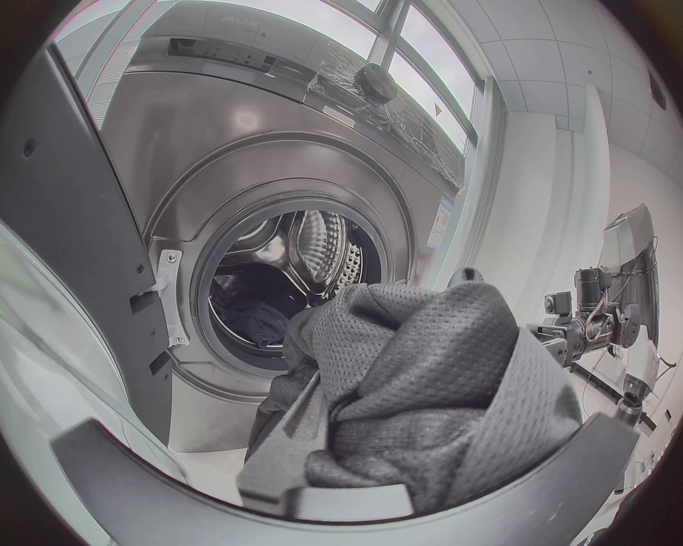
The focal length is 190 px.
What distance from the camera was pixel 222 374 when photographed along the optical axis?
0.784 ft

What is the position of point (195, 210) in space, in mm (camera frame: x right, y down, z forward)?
(-153, -65, 156)

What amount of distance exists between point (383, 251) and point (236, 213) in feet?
0.754

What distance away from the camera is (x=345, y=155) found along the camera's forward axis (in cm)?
21.1

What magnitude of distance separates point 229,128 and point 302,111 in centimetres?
8.0

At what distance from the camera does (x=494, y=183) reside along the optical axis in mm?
1645

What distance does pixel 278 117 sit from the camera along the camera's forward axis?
153 mm

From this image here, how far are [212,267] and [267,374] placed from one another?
21.4 centimetres

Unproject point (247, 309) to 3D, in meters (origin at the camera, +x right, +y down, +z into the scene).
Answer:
(-0.220, 0.086, 0.396)

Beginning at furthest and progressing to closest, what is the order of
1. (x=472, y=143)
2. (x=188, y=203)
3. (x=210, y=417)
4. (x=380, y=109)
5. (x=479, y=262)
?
(x=479, y=262)
(x=472, y=143)
(x=210, y=417)
(x=380, y=109)
(x=188, y=203)

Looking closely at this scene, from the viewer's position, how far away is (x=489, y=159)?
1.439 m

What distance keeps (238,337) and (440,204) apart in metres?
0.474

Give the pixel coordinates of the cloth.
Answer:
(427, 356)

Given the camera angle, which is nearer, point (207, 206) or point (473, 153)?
point (207, 206)

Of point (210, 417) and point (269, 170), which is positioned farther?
point (210, 417)

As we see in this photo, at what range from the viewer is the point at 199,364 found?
215 millimetres

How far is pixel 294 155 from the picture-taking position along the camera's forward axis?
0.607 ft

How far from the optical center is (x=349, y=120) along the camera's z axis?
188 mm
